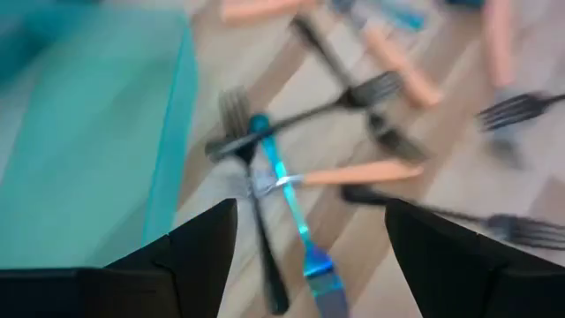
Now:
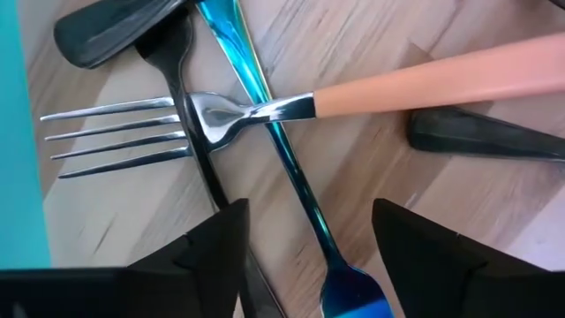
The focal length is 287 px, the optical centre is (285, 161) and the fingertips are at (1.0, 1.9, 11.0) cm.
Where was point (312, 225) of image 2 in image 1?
[300, 231]
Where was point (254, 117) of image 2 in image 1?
[279, 182]
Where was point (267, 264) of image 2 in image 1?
[277, 258]
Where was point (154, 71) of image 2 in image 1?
[238, 163]
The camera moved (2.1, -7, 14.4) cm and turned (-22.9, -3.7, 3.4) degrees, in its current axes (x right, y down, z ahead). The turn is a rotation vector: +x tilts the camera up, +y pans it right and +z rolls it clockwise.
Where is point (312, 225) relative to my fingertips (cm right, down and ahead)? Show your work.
Match in image 1: (300, 231)
Lens distortion: small
With the camera's turn undone = (300, 231) rotated by (22.9, 3.7, -3.4) degrees = (319, 113)
Shift in y = 113 - 225 = -112 px
Pixels from centre = 113 - 161 = -48 px
Depth = (focal length * move down - pixels from centre * move ahead) / shift = (287 * (-7) - (-48) * 14.4) / (-112) = (-2009 - (-691.2)) / (-112) = -1317.8 / (-112) = 11.8 cm
Right of the camera = (x - centre x) * depth / focal length = (312 - 285) * 11.8 / 287 = 1.1 cm
Down from the camera = (y - centre y) * depth / focal length = (225 - 161) * 11.8 / 287 = 2.6 cm
From the fingertips = (right, down, depth) - fingertips = (1.1, 2.6, 11.8) - (1.0, 1.9, 11.0) = (0.1, 0.7, 0.8) cm
Between the fingers? maybe
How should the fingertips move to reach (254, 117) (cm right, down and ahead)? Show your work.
Match in image 1: (279, 182)
Lens distortion: small
With the camera's turn undone = (279, 182) rotated by (22.9, 3.7, -3.4) degrees = (296, 64)
Shift in y = 64 - 117 = -53 px
Pixels from centre = 64 - 161 = -97 px
Depth = (focal length * move down - pixels from centre * move ahead) / shift = (287 * (-7) - (-97) * 14.4) / (-53) = (-2009 - (-1396.8)) / (-53) = -612.2 / (-53) = 11.6 cm
Right of the camera = (x - centre x) * depth / focal length = (254 - 285) * 11.6 / 287 = -1.3 cm
Down from the camera = (y - centre y) * depth / focal length = (117 - 161) * 11.6 / 287 = -1.8 cm
From the fingertips = (right, down, depth) - fingertips = (-1.3, -1.8, 11.6) - (1.0, 1.9, 11.0) = (-2.3, -3.7, 0.6) cm
Between the fingers? no
